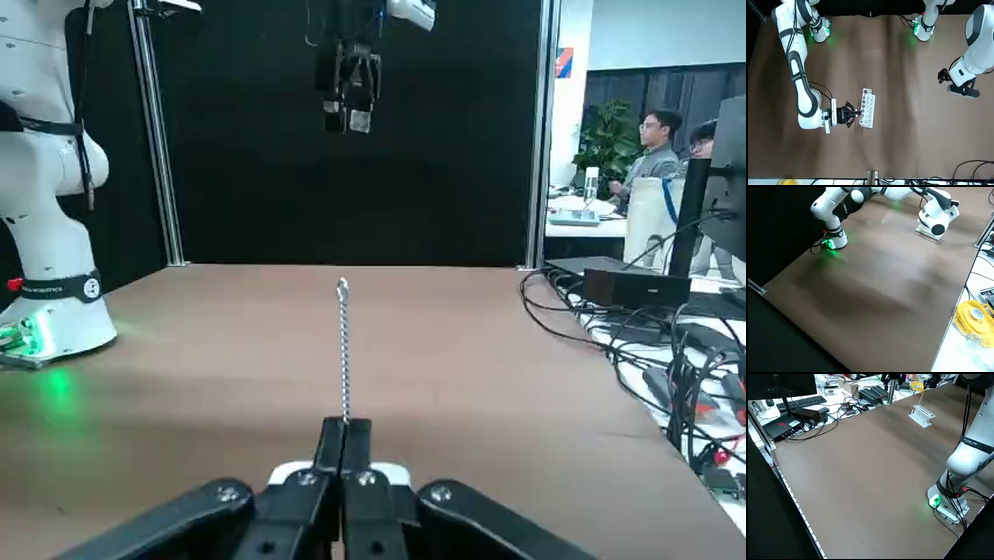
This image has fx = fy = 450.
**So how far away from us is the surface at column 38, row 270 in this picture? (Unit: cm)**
Roughly 76.5cm.

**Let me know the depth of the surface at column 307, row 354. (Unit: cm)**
The camera is 81.1cm from the surface at column 307, row 354.

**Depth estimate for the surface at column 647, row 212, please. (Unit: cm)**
The surface at column 647, row 212 sits about 131.9cm away.

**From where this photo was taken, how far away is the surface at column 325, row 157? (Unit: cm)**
Approximately 131.9cm.

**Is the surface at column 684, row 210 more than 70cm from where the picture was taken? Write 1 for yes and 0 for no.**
1

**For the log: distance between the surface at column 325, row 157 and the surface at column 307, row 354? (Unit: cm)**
About 70.8cm, straight-line.

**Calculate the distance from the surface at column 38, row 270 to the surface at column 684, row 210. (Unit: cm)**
roughly 131.4cm

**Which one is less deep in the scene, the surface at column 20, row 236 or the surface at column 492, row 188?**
The surface at column 20, row 236, it seems.

